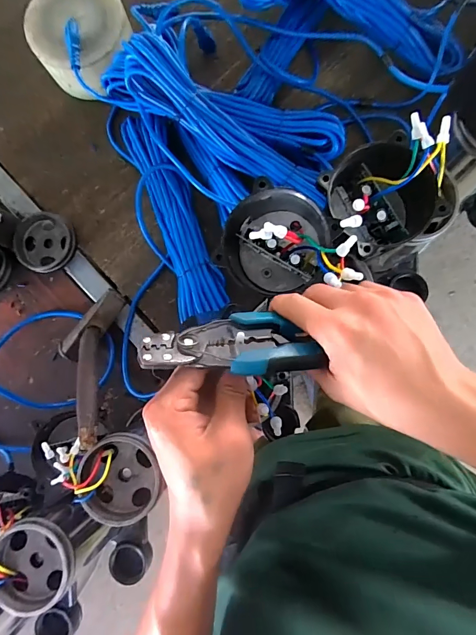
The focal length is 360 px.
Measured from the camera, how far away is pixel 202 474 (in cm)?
23.0

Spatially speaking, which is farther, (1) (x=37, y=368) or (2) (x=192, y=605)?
(1) (x=37, y=368)

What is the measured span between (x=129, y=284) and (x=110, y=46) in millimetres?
353

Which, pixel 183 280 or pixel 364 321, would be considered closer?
pixel 364 321

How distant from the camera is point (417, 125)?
0.31m

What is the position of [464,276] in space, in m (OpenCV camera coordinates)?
(0.876, -0.157, 1.408)

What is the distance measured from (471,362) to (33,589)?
138.2 centimetres

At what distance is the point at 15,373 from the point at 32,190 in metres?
0.30

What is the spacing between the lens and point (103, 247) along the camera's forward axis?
0.59 m

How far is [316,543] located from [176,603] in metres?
0.12

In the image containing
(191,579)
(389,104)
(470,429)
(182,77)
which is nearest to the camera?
(470,429)

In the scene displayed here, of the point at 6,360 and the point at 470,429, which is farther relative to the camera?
the point at 6,360

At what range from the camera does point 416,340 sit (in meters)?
0.23

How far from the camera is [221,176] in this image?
0.53 meters

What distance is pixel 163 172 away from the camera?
548 millimetres

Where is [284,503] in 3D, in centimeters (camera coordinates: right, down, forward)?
(4.5, 17.9, 34.9)

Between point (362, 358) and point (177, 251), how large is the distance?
369 millimetres

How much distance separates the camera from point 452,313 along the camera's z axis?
139.0 cm

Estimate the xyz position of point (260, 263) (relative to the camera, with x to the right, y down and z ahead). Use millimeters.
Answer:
(23, -56, 376)

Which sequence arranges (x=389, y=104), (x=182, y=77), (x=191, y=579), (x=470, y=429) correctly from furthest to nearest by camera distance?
(x=389, y=104)
(x=182, y=77)
(x=191, y=579)
(x=470, y=429)

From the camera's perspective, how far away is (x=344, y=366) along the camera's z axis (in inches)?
9.20

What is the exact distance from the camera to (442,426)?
0.21 m

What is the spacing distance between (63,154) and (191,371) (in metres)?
0.54
